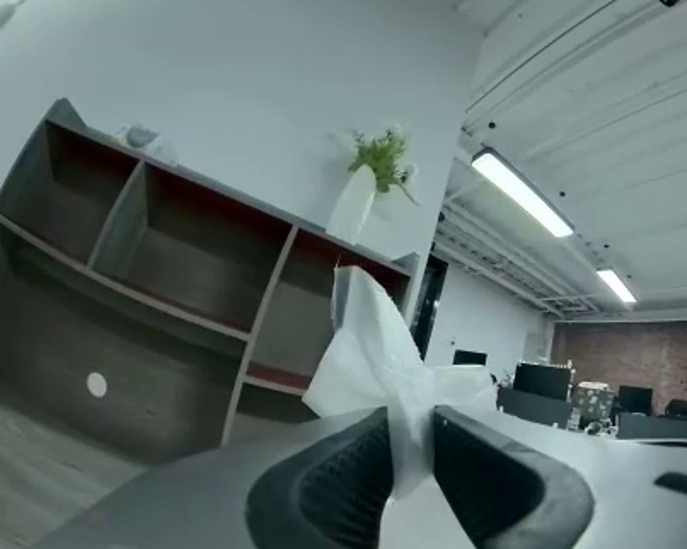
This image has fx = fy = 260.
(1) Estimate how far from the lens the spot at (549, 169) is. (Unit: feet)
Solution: 5.3 ft
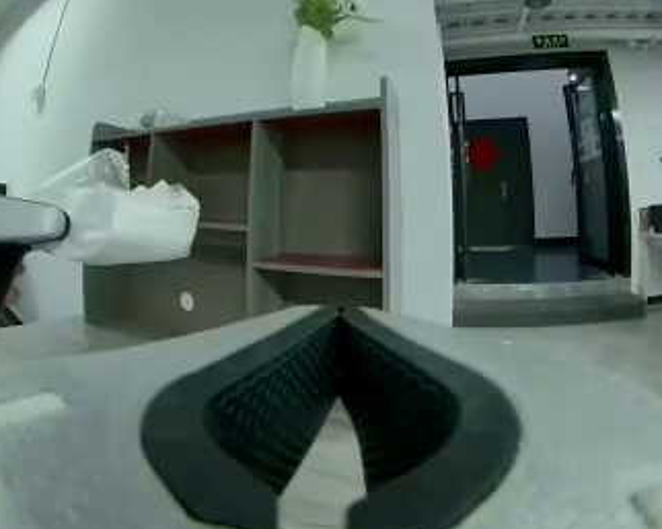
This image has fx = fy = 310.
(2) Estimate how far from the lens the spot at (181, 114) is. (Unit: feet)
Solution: 2.5 ft
